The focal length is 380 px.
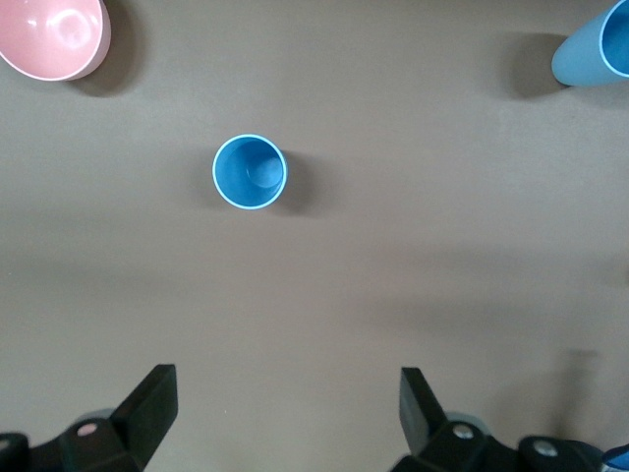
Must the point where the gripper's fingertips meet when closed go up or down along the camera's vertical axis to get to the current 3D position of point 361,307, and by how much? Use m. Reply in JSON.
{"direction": "down", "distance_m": 0.039}

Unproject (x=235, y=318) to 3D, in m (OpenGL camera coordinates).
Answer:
(-0.118, -0.117, -0.552)

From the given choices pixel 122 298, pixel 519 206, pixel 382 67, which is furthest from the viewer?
pixel 122 298

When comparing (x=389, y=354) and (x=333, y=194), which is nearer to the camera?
(x=333, y=194)

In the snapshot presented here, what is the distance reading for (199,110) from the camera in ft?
1.616

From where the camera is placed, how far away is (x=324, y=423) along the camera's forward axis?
1.920ft

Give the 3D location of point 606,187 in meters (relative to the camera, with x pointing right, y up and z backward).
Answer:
(0.383, 0.067, -0.498)

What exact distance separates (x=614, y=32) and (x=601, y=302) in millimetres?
345

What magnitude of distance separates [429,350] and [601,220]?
0.958 feet

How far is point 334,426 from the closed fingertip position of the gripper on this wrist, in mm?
483

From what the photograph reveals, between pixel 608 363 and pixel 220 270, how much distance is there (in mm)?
578

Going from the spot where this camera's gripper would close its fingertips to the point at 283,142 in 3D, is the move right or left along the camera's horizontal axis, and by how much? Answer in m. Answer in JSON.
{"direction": "left", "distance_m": 0.033}

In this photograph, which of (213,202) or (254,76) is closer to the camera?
(254,76)

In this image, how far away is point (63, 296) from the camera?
0.553 meters

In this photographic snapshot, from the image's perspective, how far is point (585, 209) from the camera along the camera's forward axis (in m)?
0.505

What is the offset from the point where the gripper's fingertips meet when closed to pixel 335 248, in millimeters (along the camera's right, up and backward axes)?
(36, 45, -362)

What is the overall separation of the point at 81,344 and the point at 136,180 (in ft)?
0.882

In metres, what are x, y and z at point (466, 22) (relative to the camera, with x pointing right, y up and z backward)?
(0.183, 0.264, -0.462)

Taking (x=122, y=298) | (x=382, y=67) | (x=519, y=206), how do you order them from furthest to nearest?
1. (x=122, y=298)
2. (x=519, y=206)
3. (x=382, y=67)

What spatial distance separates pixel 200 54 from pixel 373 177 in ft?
0.887

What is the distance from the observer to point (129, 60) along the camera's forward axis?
0.482 metres

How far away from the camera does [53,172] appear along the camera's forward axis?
0.515m

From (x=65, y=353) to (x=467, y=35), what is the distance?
0.717m

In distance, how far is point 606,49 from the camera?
448mm

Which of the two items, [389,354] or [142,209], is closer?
[142,209]

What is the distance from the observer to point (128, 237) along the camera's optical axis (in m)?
0.531

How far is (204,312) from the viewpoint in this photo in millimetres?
551
